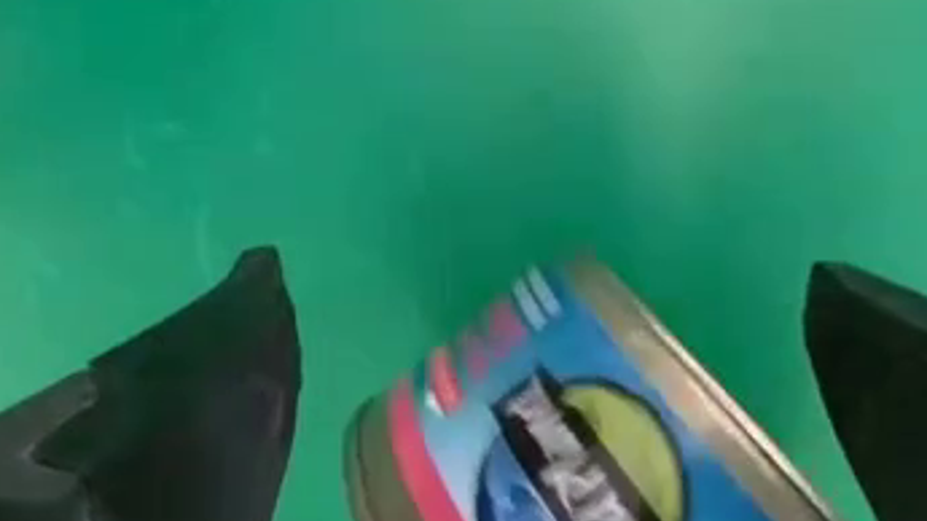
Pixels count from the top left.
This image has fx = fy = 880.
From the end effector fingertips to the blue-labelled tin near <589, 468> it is 0.8 in.
